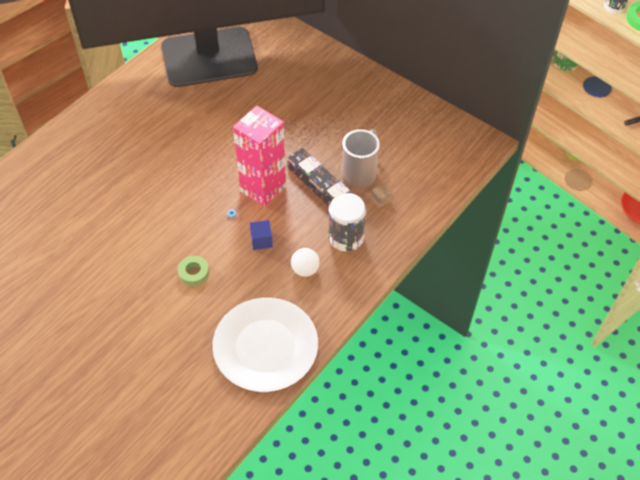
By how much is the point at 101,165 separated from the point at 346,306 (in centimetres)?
65.1

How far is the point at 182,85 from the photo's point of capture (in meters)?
2.086

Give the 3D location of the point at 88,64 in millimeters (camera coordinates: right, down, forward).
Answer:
(-696, -528, 2626)

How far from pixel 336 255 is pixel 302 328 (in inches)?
7.57

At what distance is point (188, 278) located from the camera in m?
1.763

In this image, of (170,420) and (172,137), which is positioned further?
(172,137)

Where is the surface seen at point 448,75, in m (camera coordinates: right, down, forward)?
(0.295, -0.378, 2.006)

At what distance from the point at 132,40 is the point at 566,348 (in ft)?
5.306

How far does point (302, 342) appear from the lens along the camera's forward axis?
169.3 centimetres

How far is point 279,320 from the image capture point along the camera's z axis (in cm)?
172.5

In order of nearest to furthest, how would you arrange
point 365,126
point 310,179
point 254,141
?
point 254,141, point 310,179, point 365,126

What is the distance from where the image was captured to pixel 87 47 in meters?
2.030

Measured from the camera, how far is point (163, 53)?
84.29 inches

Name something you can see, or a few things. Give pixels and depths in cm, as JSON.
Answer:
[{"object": "can", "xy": [346, 222], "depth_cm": 173.7}, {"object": "block", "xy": [381, 195], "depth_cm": 187.1}]

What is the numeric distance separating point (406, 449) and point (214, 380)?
1.063 meters

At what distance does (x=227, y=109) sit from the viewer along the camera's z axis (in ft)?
6.728

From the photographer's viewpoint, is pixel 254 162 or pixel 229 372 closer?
pixel 229 372

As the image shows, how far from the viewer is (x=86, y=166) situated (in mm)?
1951
